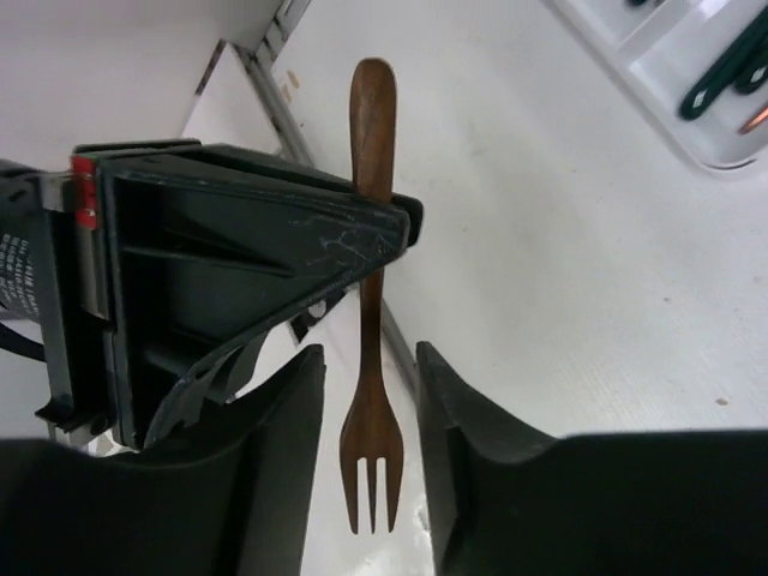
How far from the tips of my gripper is the slim copper-brown utensil at <372, 437>? Give it in centimetres. Approx. 3.9 cm.
